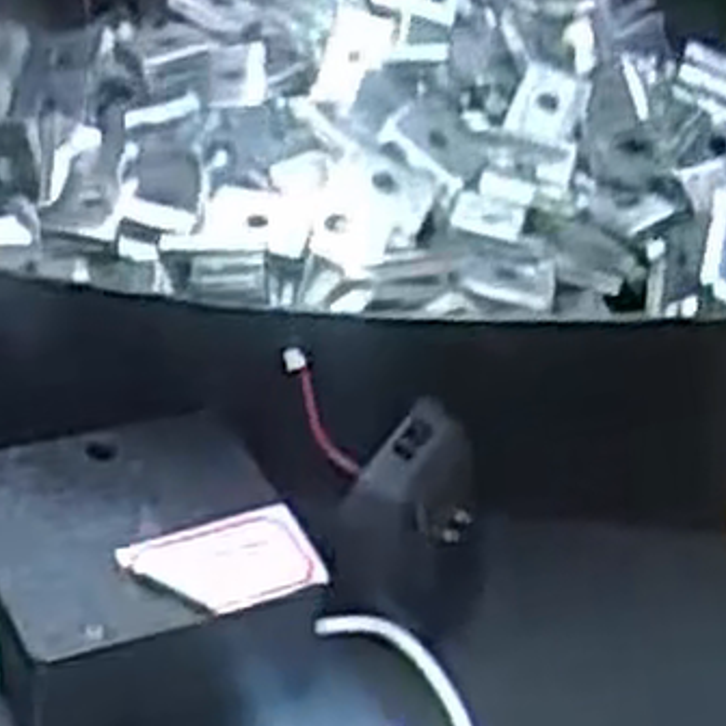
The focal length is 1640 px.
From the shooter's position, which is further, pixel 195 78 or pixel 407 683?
pixel 195 78

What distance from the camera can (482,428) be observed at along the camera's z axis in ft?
1.441

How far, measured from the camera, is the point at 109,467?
42.6 cm

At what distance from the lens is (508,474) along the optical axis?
452 millimetres

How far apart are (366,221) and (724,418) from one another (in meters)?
0.109

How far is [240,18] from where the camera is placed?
1.707 ft

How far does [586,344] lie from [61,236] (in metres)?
0.142

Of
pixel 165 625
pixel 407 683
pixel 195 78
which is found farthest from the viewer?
pixel 195 78

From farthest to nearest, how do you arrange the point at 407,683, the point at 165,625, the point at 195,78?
the point at 195,78
the point at 407,683
the point at 165,625

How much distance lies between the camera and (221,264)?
417 mm

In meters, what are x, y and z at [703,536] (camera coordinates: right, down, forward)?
(0.096, 0.049, 0.460)

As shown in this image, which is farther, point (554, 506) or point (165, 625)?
point (554, 506)

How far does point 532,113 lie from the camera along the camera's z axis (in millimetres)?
479

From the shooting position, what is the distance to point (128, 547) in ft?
1.319

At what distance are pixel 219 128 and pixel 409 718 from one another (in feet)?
0.575

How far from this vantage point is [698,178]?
18.66 inches

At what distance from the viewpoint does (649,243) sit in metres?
0.449

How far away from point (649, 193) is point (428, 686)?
15.1cm

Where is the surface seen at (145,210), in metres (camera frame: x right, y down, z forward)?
(-0.058, -0.041, 0.440)

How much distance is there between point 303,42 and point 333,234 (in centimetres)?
9.4

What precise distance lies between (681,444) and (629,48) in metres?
0.139

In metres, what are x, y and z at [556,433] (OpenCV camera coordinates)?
(0.052, 0.019, 0.441)

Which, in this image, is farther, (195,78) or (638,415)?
(195,78)
